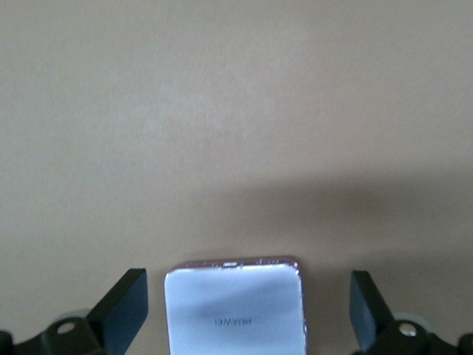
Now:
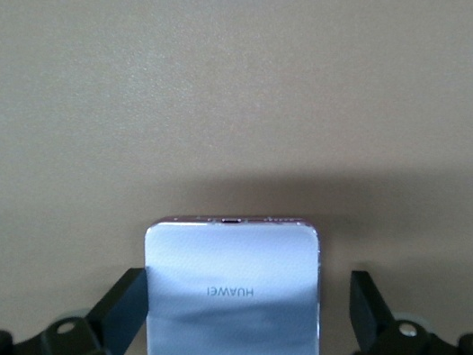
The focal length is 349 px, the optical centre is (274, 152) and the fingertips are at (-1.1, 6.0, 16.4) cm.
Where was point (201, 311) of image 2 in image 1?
[211, 337]
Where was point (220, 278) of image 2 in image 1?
[224, 311]
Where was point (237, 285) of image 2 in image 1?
[237, 317]
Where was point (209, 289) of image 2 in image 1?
[216, 320]
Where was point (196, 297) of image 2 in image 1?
[207, 327]
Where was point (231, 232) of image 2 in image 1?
[230, 276]
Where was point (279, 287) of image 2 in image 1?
[270, 317]
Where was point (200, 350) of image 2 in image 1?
out of view
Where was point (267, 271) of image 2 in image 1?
[260, 305]
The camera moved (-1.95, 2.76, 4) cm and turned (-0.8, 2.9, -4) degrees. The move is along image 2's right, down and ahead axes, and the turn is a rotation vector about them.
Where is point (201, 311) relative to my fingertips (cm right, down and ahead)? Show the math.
Match in image 1: (211, 337)
Lens distortion: small
With the camera's turn undone = (211, 337) rotated by (0.8, -2.9, 4) degrees = (180, 327)
Parallax in x = 180 − 201 = -21 px
Pixels from centre = 180 − 274 = -94 px
Depth = (focal length × move right − pixels from centre × move ahead) ÷ parallax = (349 × (-1.95) − (-94) × 4) ÷ (-21) = (-680.55 − (-376)) ÷ (-21) = -304.55 ÷ (-21) = 14.5 cm
Right of the camera = (x − centre x) × depth ÷ focal length = (201 − 274) × 14.5 ÷ 349 = -3.0 cm
Down from the camera = (y − centre y) × depth ÷ focal length = (311 − 152) × 14.5 ÷ 349 = 6.6 cm
From the fingertips = (right, down, depth) − fingertips = (-3.0, 6.6, 14.5) − (-1.1, 6.0, 16.4) = (-1.9, 0.6, -1.9) cm
Would the fingertips close on that exact spot? yes
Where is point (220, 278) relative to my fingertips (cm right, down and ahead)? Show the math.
Match in image 1: (224, 311)
Lens distortion: small
With the camera's turn undone = (224, 311) rotated by (0.8, -2.9, 4) degrees = (195, 302)
Parallax in x = 195 − 220 = -25 px
Pixels from centre = 195 − 274 = -79 px
Depth = (focal length × move right − pixels from centre × move ahead) ÷ parallax = (349 × (-1.95) − (-79) × 4) ÷ (-25) = (-680.55 − (-316)) ÷ (-25) = -364.55 ÷ (-25) = 14.6 cm
Right of the camera = (x − centre x) × depth ÷ focal length = (220 − 274) × 14.6 ÷ 349 = -2.3 cm
Down from the camera = (y − centre y) × depth ÷ focal length = (278 − 152) × 14.6 ÷ 349 = 5.3 cm
From the fingertips = (right, down, depth) − fingertips = (-2.3, 5.3, 14.6) − (-1.1, 6.0, 16.4) = (-1.2, -0.7, -1.8) cm
Would the fingertips close on that exact spot? yes
